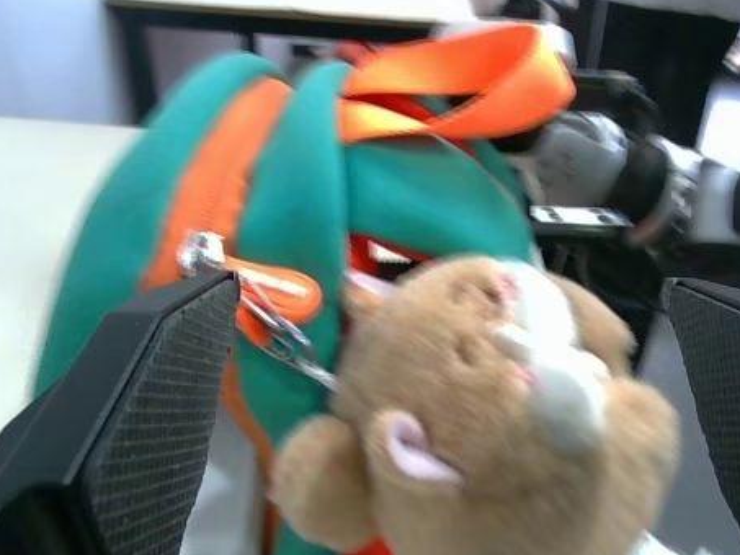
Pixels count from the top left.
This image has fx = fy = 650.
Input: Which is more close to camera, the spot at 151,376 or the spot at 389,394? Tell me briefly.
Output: Closer: the spot at 151,376
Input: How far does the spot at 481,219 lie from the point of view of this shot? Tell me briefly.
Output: It's about 0.181 m away.
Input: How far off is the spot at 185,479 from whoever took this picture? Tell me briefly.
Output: Roughly 0.087 m.
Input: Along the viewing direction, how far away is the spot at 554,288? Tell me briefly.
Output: 0.148 m, roughly.
